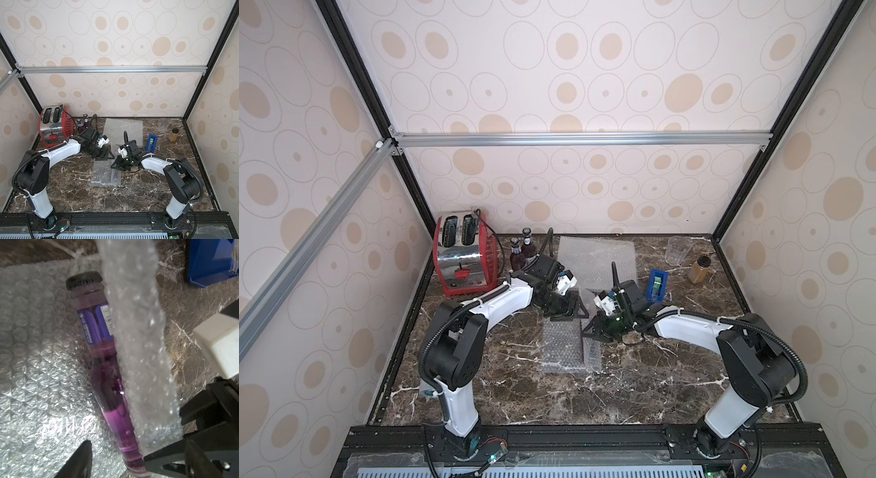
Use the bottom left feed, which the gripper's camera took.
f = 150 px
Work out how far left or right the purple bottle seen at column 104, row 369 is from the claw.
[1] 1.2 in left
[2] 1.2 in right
[1]
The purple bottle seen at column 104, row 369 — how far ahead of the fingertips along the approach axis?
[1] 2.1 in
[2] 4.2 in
[1]
